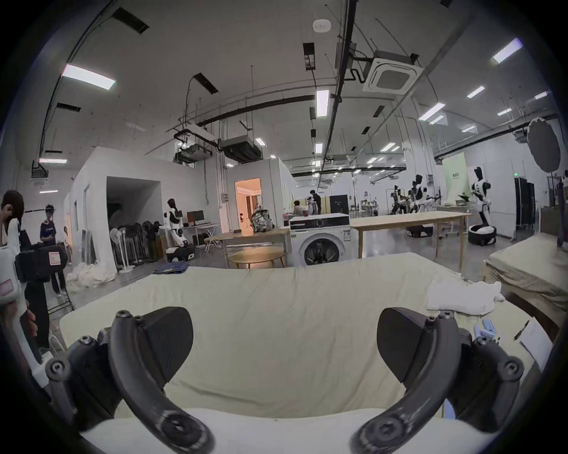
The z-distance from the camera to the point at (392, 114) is four hundred sixty-two centimetres.
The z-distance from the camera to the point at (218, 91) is four hundred twenty-eight centimetres.
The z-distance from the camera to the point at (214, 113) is five hundred twenty-one centimetres.
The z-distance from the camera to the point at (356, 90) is four hundred fifty-four centimetres.
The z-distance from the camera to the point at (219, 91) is four hundred twenty-five centimetres.
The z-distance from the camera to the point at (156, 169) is four hundred eleven centimetres.
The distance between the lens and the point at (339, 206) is seven hundred eighty centimetres.
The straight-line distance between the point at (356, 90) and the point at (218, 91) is five hundred two centimetres.
